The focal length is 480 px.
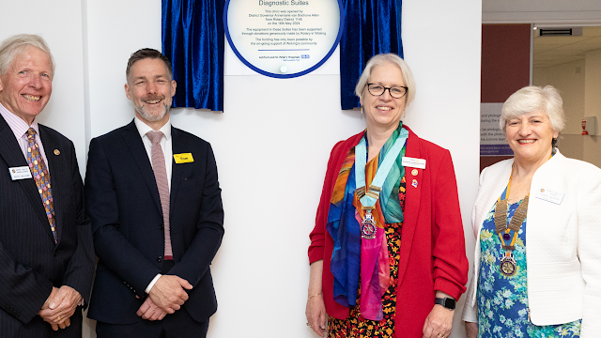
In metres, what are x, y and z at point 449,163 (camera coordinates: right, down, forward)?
(0.66, -0.02, 2.15)

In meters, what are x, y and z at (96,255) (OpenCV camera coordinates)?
(-0.98, 0.42, 2.24)

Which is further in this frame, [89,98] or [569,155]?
[569,155]

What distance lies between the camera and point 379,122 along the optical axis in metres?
2.12

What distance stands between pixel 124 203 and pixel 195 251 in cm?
39

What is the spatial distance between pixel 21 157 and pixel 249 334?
1.47 m

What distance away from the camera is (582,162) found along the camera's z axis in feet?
6.30

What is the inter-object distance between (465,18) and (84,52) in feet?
6.65

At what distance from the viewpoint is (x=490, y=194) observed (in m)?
2.09

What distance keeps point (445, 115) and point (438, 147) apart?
503mm

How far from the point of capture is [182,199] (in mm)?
2210

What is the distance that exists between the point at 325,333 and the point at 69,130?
5.57 ft

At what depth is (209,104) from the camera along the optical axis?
2.50 meters

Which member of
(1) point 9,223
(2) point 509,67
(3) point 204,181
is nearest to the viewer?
(1) point 9,223

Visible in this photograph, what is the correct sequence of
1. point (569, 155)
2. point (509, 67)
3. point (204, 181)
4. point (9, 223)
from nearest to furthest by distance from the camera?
point (9, 223) → point (204, 181) → point (509, 67) → point (569, 155)

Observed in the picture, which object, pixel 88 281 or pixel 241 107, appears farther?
pixel 241 107

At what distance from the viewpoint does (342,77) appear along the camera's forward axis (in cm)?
255

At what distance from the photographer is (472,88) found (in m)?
2.61

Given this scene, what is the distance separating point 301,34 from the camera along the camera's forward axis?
2.57m

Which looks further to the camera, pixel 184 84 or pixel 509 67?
pixel 509 67

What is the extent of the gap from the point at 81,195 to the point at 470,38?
213 cm

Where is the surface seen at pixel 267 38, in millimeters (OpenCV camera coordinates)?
(-181, -705, 2577)

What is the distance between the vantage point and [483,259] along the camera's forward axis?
2042mm
